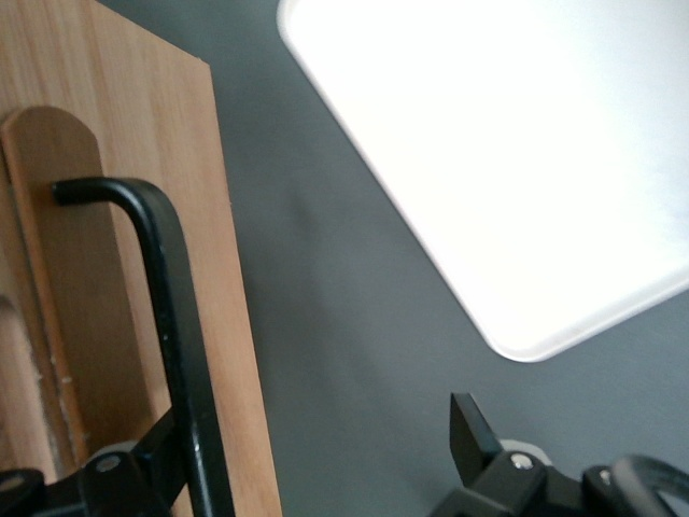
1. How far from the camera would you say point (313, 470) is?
About 44.0cm.
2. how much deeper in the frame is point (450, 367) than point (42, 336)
That's about 27.9cm.
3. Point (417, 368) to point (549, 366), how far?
About 11.8cm, straight-line.
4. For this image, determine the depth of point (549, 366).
Its depth is about 37.1cm.
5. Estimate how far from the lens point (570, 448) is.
Estimated at 38.0cm.
